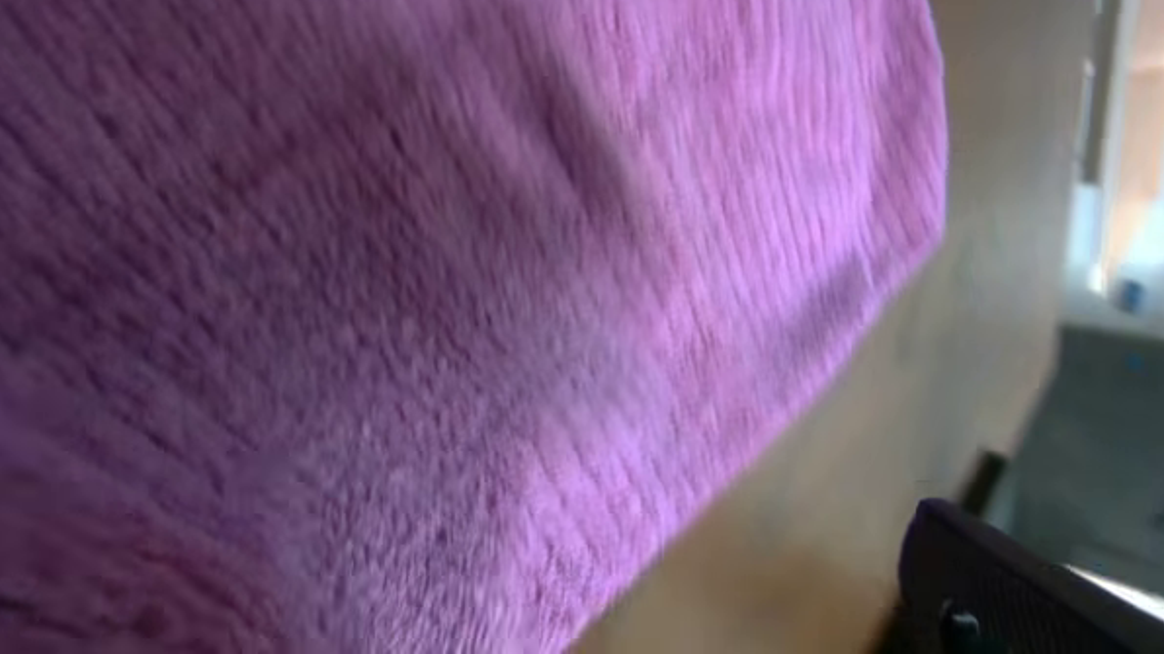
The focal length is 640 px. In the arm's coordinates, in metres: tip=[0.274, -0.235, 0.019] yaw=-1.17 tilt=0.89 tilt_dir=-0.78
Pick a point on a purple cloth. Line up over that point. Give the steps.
Purple cloth: pixel (459, 221)
Spot straight below the gripper: (473, 470)
Gap right in the image ≈ -0.002 m
Gap up in the image ≈ 0.046 m
Image right, in the arm's axes = (cos(yaw), sin(yaw)) = (cos(-1.17), sin(-1.17)) = (0.390, -0.921)
Image up, in the arm's axes = (-sin(yaw), cos(yaw)) = (0.921, 0.390)
Move = gap right · image right + gap up · image up = -0.002 · (0.390, -0.921) + 0.046 · (0.921, 0.390) = (0.042, 0.020) m
Goal = tip + move = (0.274, -0.235) + (0.042, 0.020) = (0.316, -0.215) m
Distance to move = √(0.042² + 0.020²) = 0.047 m
Lined up before moving (within 0.02 m)? 0.047 ≥ 0.02, so no
